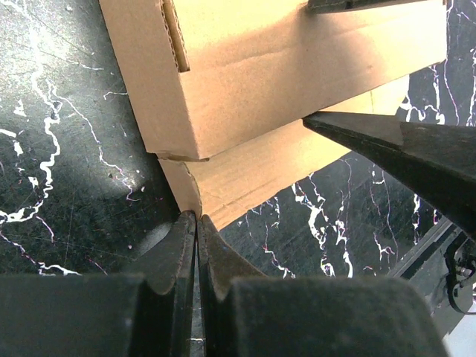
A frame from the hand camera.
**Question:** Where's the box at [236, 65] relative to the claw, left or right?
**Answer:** Right.

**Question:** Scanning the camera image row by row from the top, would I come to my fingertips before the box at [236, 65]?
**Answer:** No.

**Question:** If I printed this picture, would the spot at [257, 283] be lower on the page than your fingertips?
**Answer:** Yes.

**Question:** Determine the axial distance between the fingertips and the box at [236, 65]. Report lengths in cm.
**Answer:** Around 2.5 centimetres.

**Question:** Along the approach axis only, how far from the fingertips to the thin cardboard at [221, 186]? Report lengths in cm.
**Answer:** Around 2.6 centimetres.

